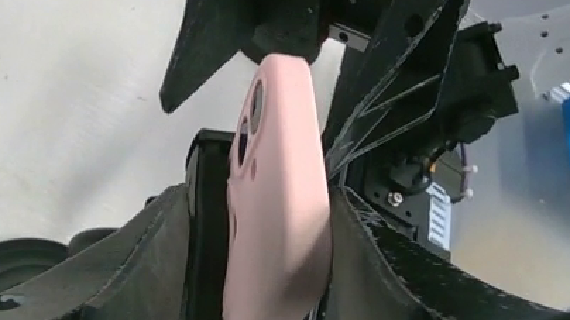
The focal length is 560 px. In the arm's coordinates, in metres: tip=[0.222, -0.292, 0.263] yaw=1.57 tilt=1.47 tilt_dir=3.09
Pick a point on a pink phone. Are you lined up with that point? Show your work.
Pink phone: pixel (278, 199)
Spot straight below the gripper: (257, 197)
Error right in the image ≈ 0.000 m
Error up in the image ≈ -0.005 m
Image right, in the arm's axes = (cos(yaw), sin(yaw)) = (cos(1.57), sin(1.57)) = (0.001, 1.000)
Image up, in the arm's axes = (-sin(yaw), cos(yaw)) = (-1.000, 0.001)
Move = error right * image right + error up * image up = 0.000 * (0.001, 1.000) + (-0.005) * (-1.000, 0.001) = (0.005, 0.000) m
Goal = tip + move = (0.222, -0.292) + (0.005, 0.000) = (0.227, -0.292) m
Length of the move = sqrt(0.005^2 + 0.000^2) = 0.005 m
Lined up (within 0.02 m)? 0.005 < 0.02, so yes
